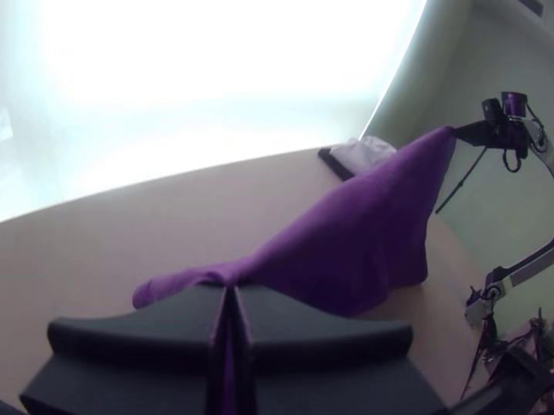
depth of pixel (132,44) (cm)	36.1
pixel (108,222) distance from viewpoint (cm)	36.6
pixel (223,147) z-depth (cm)	71.6
pixel (308,169) vs pixel (28,320) farther	pixel (308,169)
range to pixel (127,232) (cm)	36.8
depth to pixel (129,158) (cm)	52.7
